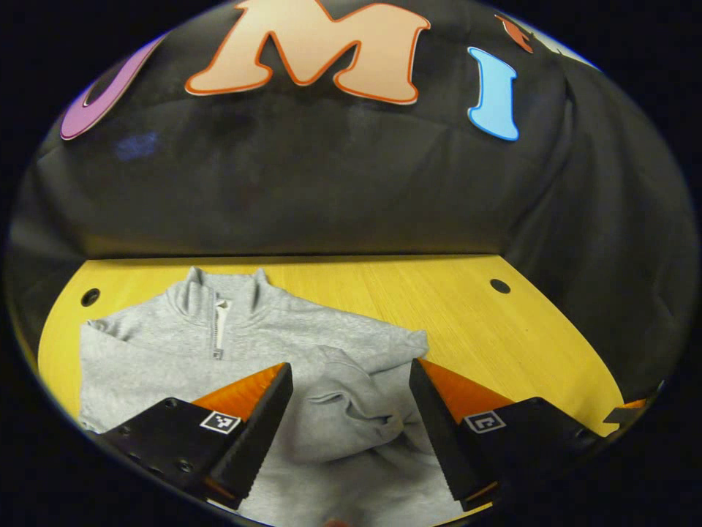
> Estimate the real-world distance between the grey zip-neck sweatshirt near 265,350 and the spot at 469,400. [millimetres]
That's roughly 239 mm.
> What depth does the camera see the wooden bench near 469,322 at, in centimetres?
It's roughly 33.7 cm from the lens.
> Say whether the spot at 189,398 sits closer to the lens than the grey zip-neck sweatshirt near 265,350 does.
Yes.
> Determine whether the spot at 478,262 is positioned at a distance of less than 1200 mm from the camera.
Yes.
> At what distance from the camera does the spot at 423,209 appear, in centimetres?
Around 38.2 cm.
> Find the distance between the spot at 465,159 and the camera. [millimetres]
Depth: 329 mm.
